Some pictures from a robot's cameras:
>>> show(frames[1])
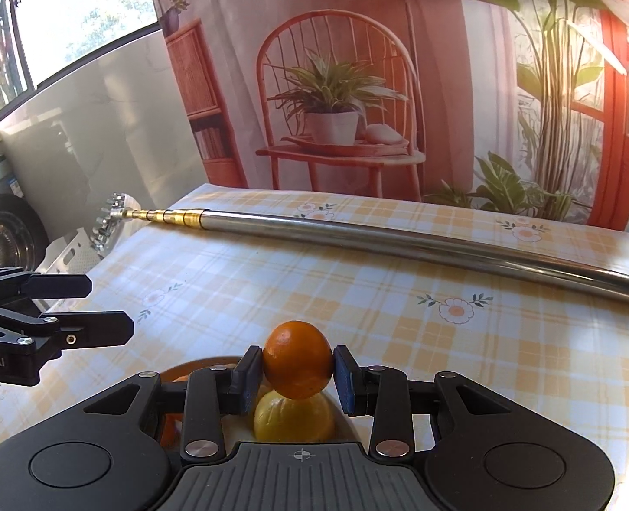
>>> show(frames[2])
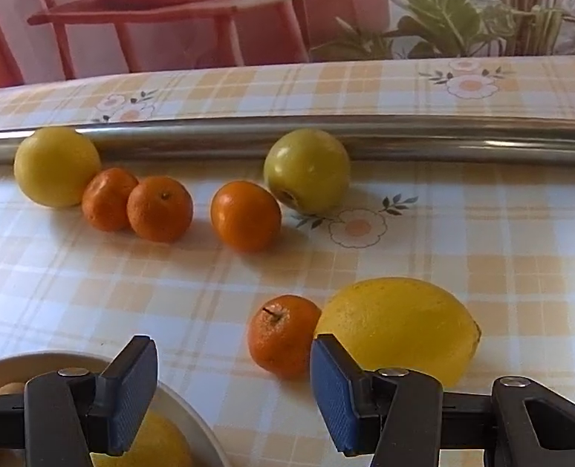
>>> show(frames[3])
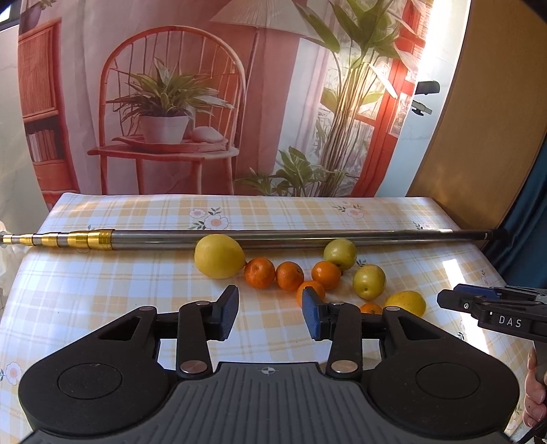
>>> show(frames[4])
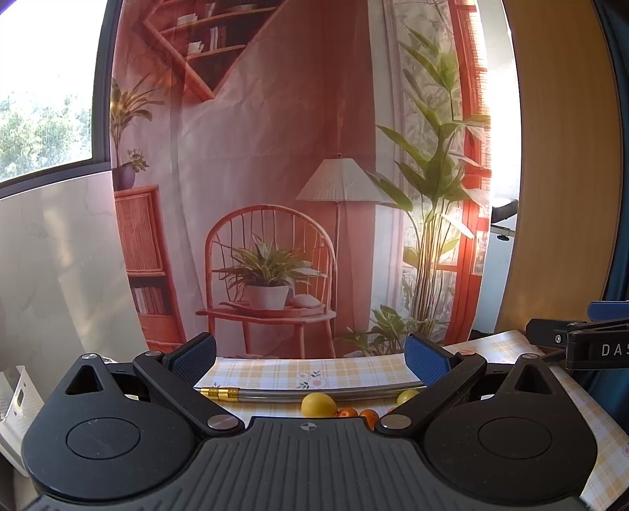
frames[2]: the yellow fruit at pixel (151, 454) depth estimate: 185 mm.
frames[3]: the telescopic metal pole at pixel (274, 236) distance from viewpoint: 360 mm.
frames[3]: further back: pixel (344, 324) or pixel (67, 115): Pixel (67, 115).
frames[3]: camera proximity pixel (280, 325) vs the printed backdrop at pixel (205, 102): Pixel (280, 325).
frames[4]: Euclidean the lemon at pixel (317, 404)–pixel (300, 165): 604 mm.
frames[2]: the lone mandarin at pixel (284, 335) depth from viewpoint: 231 mm.
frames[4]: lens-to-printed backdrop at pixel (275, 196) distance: 812 mm.
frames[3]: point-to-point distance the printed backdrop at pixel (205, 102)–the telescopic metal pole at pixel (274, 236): 450 mm.
